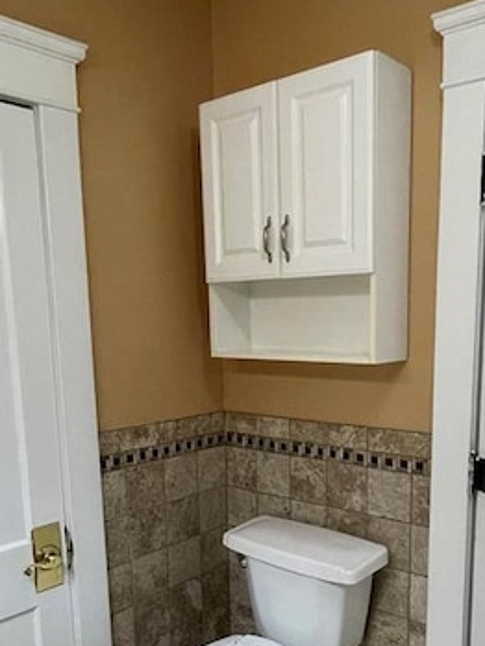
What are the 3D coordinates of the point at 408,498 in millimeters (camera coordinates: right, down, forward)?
(457, 491, 1697)

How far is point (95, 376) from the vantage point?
181 centimetres

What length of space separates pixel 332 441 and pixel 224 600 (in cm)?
76

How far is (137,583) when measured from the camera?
188 centimetres

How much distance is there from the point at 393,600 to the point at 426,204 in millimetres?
1079

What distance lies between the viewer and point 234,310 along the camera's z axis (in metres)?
2.06

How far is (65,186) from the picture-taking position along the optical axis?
5.74 feet

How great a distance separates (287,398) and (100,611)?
2.73ft

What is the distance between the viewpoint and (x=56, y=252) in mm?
1725

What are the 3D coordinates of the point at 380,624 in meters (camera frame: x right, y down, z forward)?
(0.40, 0.88, 1.74)

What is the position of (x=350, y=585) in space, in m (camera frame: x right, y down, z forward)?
(0.29, 0.71, 1.62)

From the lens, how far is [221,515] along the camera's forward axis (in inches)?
84.6

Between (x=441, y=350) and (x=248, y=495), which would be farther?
(x=248, y=495)

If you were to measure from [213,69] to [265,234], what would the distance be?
2.32 ft

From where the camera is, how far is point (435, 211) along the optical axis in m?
1.66

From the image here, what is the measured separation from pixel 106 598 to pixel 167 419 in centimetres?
56

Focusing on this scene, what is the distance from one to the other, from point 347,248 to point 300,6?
2.51ft

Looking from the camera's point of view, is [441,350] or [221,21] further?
[221,21]

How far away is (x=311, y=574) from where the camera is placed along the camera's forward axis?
163cm

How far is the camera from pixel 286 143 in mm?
1733
